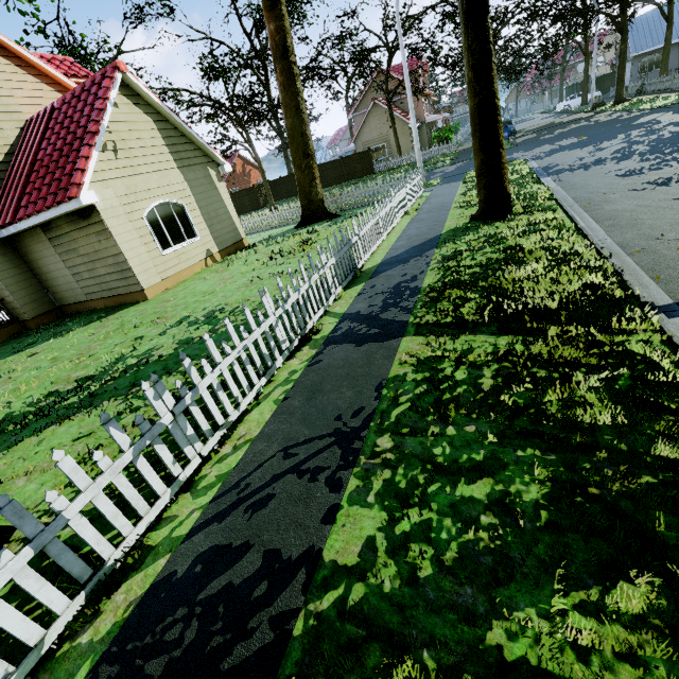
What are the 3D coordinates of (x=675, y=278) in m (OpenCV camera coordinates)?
(4.34, -0.79, 4.39)

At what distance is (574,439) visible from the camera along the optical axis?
2713 millimetres

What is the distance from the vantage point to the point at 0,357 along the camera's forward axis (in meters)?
10.0

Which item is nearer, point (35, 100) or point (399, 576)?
point (399, 576)

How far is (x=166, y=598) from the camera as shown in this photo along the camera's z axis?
2.43 m

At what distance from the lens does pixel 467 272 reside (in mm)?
6043

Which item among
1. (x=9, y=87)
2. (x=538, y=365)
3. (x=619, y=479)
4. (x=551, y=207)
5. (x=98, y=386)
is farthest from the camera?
(x=9, y=87)

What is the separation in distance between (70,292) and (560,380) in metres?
15.2

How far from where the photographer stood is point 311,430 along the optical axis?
3564mm

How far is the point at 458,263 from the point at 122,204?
10.2 meters

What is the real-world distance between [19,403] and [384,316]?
689 centimetres

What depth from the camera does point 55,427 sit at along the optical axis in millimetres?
5004

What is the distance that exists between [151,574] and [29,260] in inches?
570

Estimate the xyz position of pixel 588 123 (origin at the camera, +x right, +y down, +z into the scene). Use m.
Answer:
(16.77, -14.56, 22.89)

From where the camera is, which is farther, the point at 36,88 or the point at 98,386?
the point at 36,88

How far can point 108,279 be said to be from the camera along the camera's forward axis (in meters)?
11.3

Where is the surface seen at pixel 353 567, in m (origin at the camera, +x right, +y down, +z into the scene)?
(0.10, 1.53, 2.28)

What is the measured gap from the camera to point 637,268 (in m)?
4.87

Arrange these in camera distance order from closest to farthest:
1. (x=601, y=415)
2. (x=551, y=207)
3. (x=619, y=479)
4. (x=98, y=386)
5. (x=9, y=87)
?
(x=619, y=479)
(x=601, y=415)
(x=98, y=386)
(x=551, y=207)
(x=9, y=87)

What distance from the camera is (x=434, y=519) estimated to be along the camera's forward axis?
2.43m

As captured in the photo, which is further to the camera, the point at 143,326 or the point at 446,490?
the point at 143,326

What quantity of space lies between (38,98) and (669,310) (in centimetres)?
1985

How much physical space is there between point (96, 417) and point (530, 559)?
552cm
